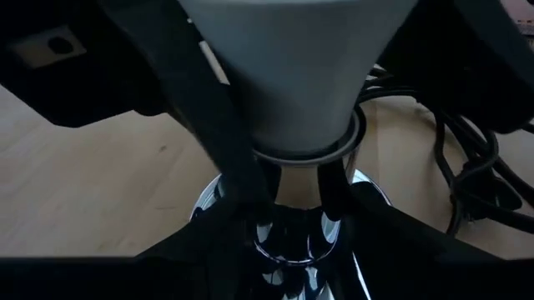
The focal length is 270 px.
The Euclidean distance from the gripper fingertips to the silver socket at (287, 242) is 1.7cm.
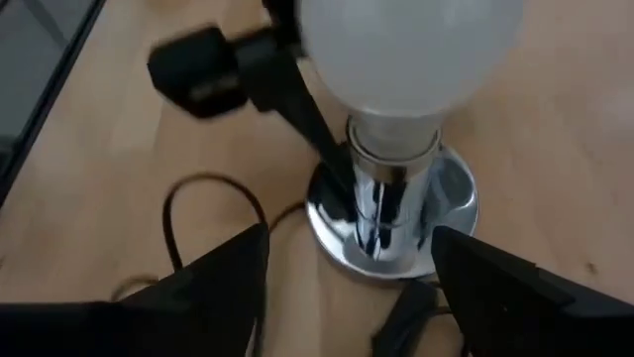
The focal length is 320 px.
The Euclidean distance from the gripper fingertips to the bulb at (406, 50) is 6.0cm.
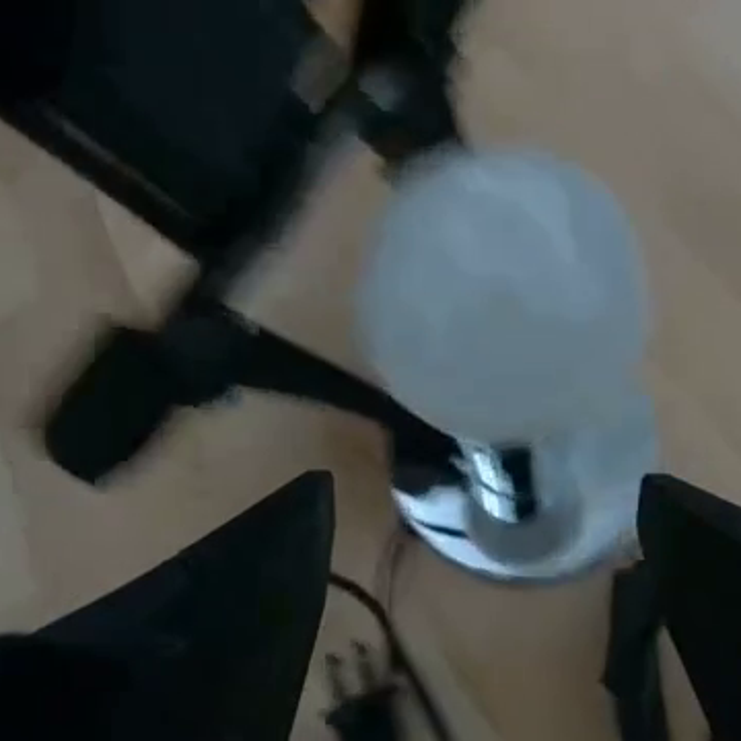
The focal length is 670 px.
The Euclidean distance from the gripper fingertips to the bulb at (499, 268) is 3.7cm.
